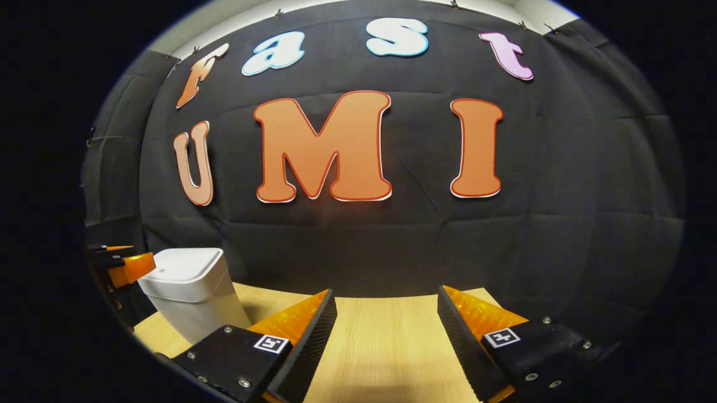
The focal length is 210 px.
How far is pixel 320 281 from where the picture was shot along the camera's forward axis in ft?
1.95

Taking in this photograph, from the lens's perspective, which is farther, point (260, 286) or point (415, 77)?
point (260, 286)

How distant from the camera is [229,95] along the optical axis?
0.52m

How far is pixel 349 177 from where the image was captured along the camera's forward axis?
1.671 feet

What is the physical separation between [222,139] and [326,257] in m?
0.55

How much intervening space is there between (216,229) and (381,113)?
2.253ft

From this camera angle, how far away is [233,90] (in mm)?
511

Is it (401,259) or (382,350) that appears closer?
(382,350)

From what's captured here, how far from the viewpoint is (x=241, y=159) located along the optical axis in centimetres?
55.4

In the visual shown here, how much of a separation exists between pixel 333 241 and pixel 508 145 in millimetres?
593

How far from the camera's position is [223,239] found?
0.61 metres

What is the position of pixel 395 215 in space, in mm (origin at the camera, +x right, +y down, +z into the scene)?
(95, 42, 526)

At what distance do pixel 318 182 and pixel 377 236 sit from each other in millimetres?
225

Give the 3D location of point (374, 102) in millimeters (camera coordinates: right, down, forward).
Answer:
(36, -289, 472)

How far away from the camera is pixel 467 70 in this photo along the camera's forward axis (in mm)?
426

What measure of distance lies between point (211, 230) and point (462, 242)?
0.84 metres

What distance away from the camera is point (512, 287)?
53.2 cm

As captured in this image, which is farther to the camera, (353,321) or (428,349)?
(353,321)

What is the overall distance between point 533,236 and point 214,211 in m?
1.09

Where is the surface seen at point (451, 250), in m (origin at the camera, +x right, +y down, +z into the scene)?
(0.264, 0.159, 0.530)

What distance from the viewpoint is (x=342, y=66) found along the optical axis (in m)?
0.47
